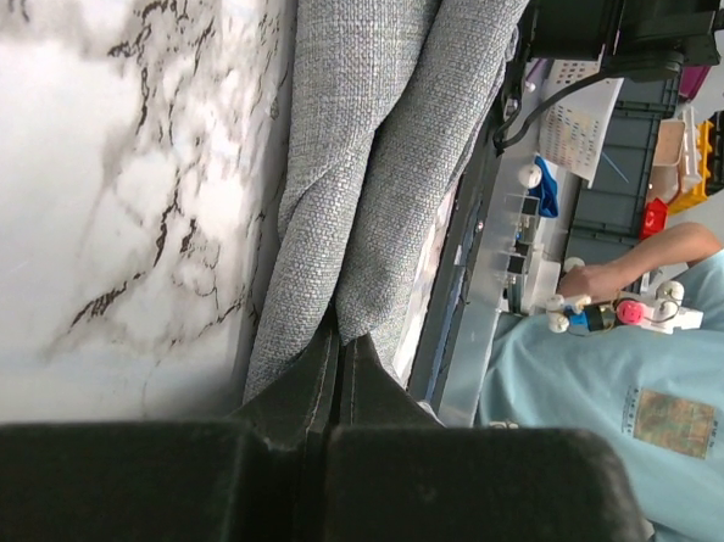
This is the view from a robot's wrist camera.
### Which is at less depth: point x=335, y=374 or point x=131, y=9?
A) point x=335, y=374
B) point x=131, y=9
B

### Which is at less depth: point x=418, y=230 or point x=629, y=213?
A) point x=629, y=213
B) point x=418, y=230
B

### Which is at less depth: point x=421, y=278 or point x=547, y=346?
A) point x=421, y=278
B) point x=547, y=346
A

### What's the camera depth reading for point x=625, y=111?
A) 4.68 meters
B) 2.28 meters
B

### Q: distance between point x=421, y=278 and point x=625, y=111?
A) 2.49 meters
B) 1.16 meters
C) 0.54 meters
A

